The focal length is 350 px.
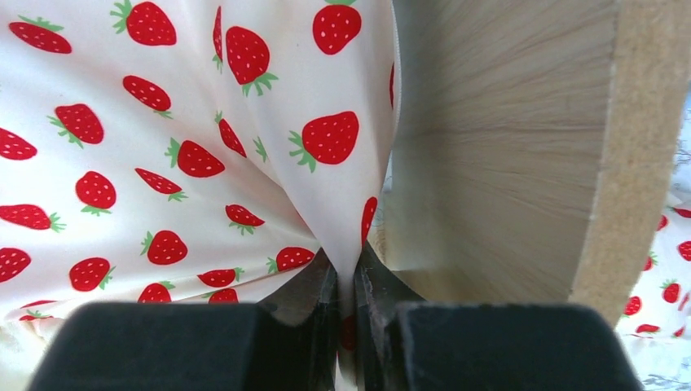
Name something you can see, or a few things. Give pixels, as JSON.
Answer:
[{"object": "pet bed", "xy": [489, 147]}]

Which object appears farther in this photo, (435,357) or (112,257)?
(112,257)

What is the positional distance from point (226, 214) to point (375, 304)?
0.115 m

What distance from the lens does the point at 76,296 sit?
0.583ft

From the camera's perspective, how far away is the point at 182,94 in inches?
6.42

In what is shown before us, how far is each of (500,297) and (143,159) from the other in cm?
16.2

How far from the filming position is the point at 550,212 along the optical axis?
0.239 feet

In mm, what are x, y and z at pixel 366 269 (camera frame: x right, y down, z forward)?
(5, 20, 102)

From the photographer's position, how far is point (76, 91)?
6.31 inches

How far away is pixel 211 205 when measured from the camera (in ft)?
0.556

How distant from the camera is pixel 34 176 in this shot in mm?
167

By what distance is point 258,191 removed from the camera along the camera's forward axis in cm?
16.9

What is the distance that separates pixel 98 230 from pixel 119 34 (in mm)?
94

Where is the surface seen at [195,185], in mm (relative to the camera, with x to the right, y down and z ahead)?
(-73, -7, 168)

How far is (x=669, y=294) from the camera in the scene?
0.273 metres

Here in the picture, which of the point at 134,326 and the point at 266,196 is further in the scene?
the point at 266,196

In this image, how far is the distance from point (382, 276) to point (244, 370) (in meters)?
0.066
